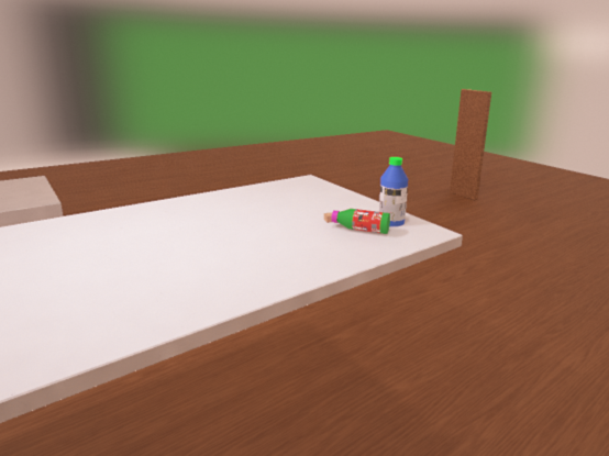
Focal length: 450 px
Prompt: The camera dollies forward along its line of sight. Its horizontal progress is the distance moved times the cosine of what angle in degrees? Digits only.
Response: 22

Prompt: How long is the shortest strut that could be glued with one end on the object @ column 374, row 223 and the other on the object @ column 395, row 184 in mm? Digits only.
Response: 19

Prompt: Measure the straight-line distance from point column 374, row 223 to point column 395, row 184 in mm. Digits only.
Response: 109

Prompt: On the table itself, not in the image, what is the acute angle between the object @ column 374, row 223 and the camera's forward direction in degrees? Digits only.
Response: 69

